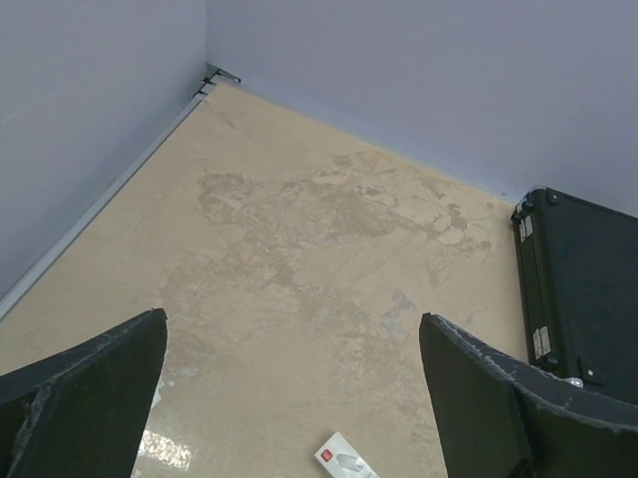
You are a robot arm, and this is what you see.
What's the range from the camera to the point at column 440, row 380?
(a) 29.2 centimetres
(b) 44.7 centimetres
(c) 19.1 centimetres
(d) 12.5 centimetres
d

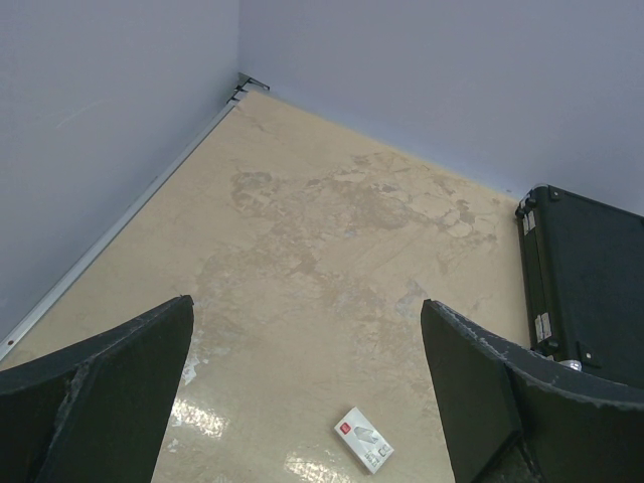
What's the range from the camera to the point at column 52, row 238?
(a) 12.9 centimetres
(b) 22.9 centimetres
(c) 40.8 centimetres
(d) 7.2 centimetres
c

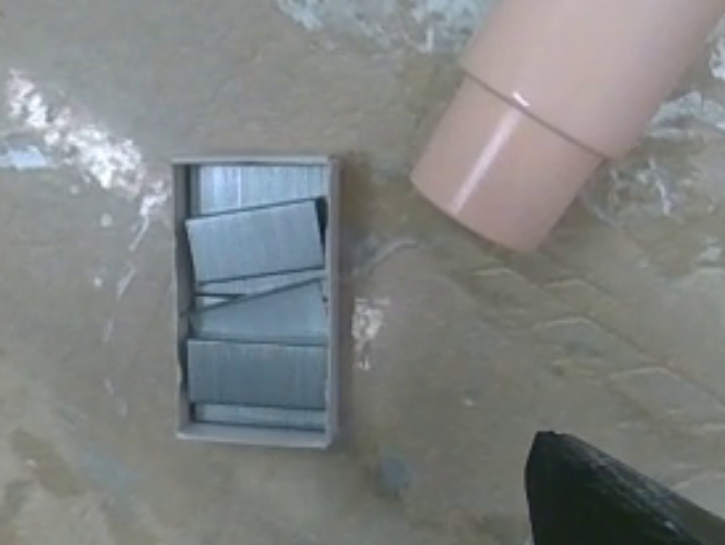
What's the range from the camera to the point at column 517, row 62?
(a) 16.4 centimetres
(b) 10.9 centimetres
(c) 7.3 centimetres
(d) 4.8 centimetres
a

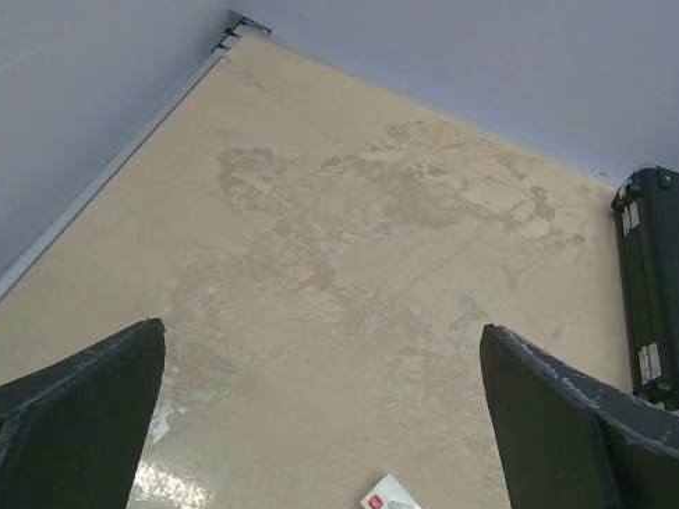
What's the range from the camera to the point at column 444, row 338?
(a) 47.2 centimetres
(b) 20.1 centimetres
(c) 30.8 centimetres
a

